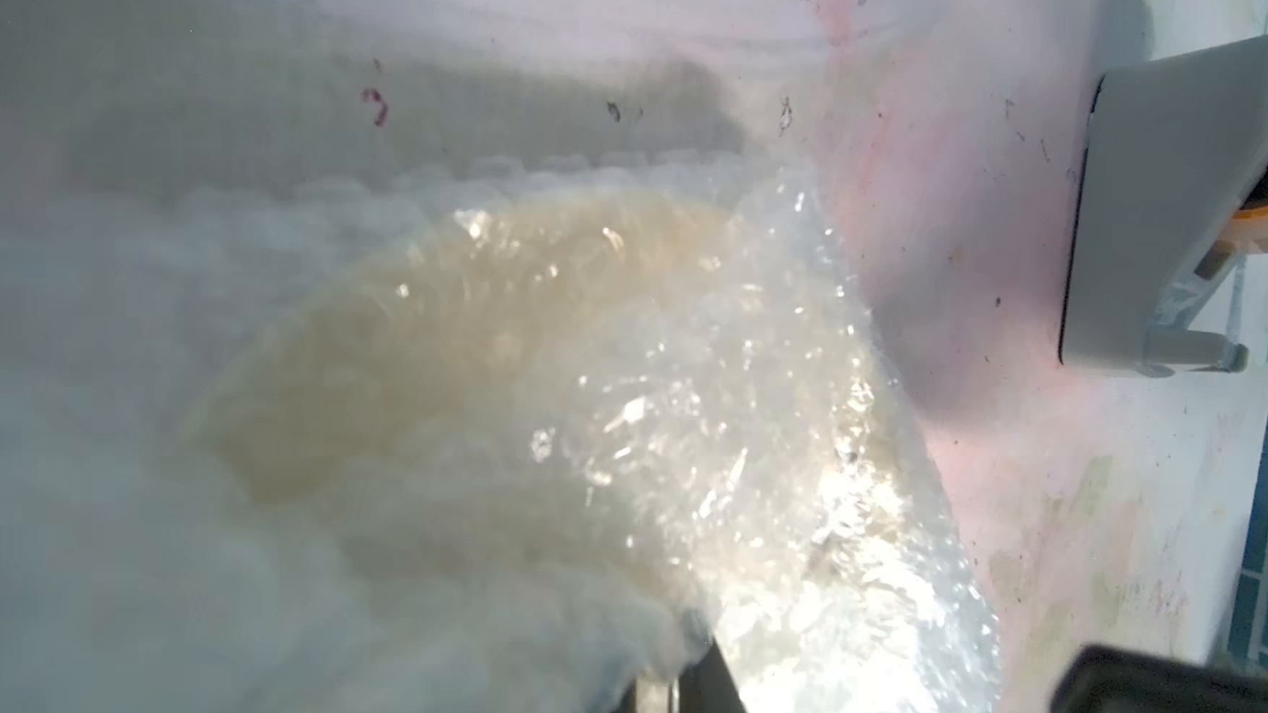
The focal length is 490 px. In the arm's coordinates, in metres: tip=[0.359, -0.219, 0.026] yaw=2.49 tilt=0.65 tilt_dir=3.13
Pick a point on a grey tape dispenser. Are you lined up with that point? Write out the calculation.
Grey tape dispenser: pixel (1180, 200)
Where the gripper would land, going straight down: (628, 567)
Offset right in the image ~ 0.203 m
Offset up in the image ~ 0.085 m
Image right, in the arm's axes = (cos(yaw), sin(yaw)) = (cos(2.49), sin(2.49)) = (-0.795, 0.606)
Image up, in the arm's axes = (-sin(yaw), cos(yaw)) = (-0.606, -0.795)
Move = offset right * image right + offset up * image up = 0.203 * (-0.795, 0.606) + 0.085 * (-0.606, -0.795) = (-0.213, 0.055) m
New position = tip + move = (0.359, -0.219) + (-0.213, 0.055) = (0.146, -0.164) m
Length of the move = sqrt((-0.213)**2 + 0.055**2) = 0.220 m
Lined up (within 0.02 m)? 0.220 >= 0.02, so no
